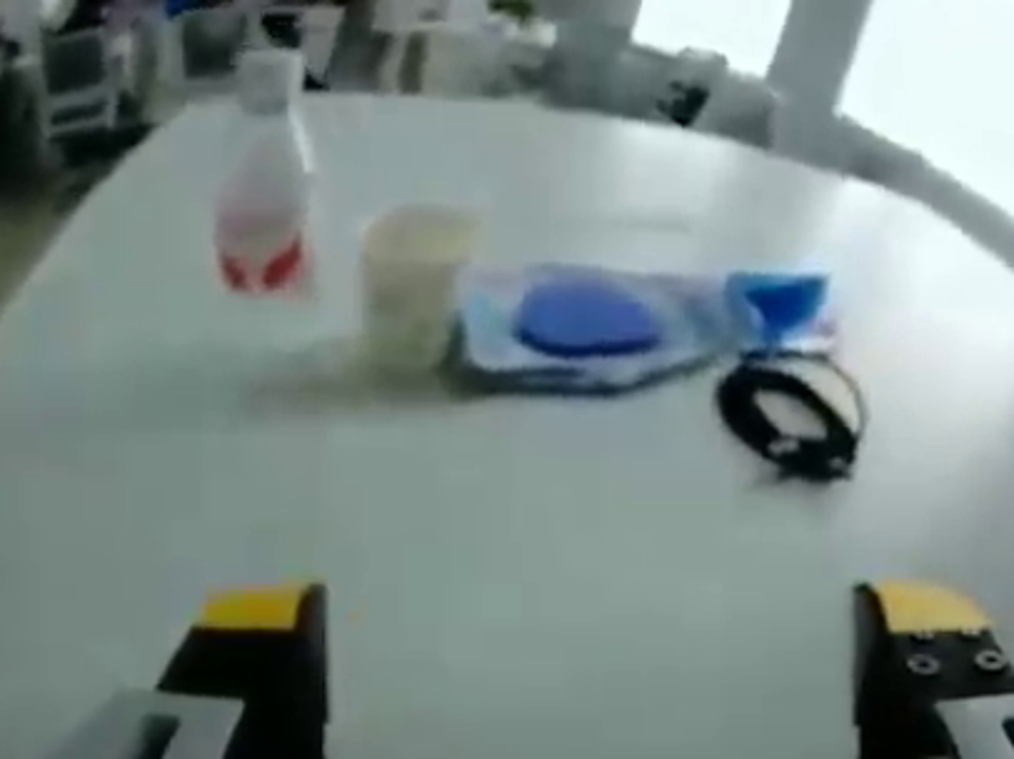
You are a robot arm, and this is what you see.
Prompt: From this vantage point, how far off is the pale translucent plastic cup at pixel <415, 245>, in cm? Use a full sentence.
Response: The pale translucent plastic cup at pixel <415, 245> sits 25.7 centimetres from the camera.

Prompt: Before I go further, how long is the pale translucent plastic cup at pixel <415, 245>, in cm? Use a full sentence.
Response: The longest side of the pale translucent plastic cup at pixel <415, 245> is approximately 9.5 centimetres.

